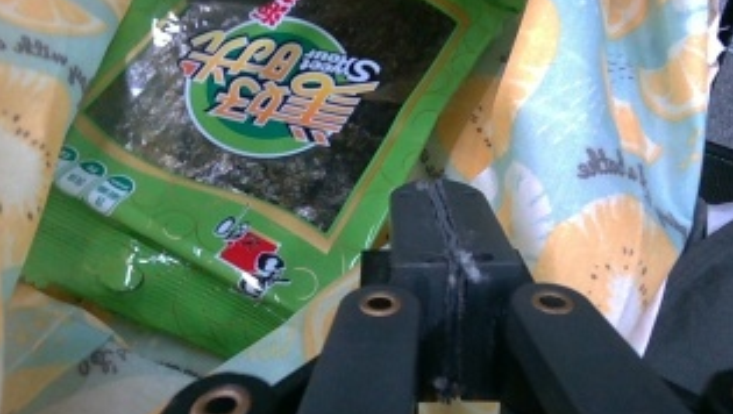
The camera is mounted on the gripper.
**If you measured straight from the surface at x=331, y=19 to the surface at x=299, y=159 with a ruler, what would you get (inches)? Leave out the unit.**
2.0

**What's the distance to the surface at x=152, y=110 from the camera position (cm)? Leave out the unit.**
14.6

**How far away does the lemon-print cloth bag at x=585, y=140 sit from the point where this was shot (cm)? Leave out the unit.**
9.6

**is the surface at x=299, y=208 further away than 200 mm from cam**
No.

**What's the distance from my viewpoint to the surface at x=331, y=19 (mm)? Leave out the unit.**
161

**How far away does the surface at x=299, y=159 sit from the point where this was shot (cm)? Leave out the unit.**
14.1

